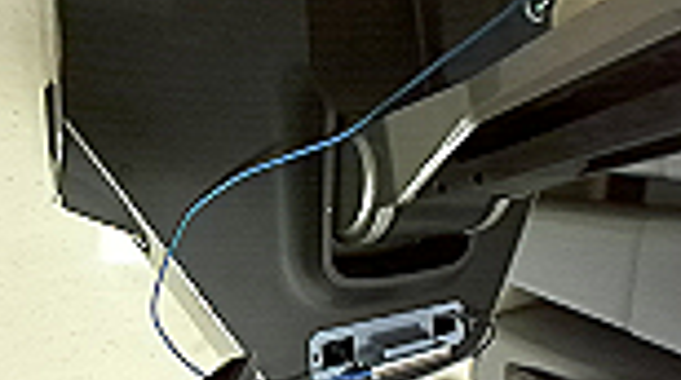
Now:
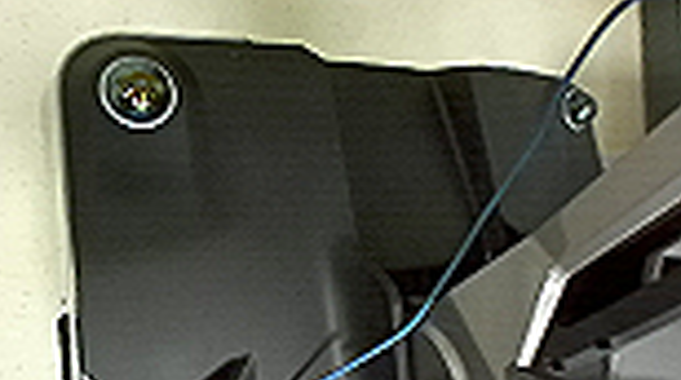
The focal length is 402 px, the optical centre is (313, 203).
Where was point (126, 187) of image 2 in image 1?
out of view
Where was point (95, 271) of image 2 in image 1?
[77, 46]
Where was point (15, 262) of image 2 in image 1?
[6, 85]
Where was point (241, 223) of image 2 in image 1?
[206, 32]
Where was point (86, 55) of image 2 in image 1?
out of view
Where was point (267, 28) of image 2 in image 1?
out of view
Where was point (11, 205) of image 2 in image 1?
[2, 30]
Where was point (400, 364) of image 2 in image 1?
[326, 161]
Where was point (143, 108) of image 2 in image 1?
out of view
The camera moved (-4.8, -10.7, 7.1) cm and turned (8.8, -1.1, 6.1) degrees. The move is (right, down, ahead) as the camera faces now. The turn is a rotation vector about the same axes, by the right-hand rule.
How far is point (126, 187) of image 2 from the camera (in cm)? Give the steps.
Same point in image 1: out of view, so can't triangulate
Estimated depth ≈ 30.1 cm
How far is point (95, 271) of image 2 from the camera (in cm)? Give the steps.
Same point in image 1: (77, 46)
Lens distortion: small
Without the rotation = (77, 46) rotated by (-8.8, 1.1, -6.1) degrees = (85, 139)
Disparity in y = 139 − 271 = -132 px
Pixels from centre = 139 − 203 = -64 px
Depth = (focal length × move down − pixels from centre × move ahead) / disparity = (402 × (-10.7) − (-64) × 7.1) / (-132) = (-4301.4 − (-454.4)) / (-132) = -3847 / (-132) = 29.1 cm
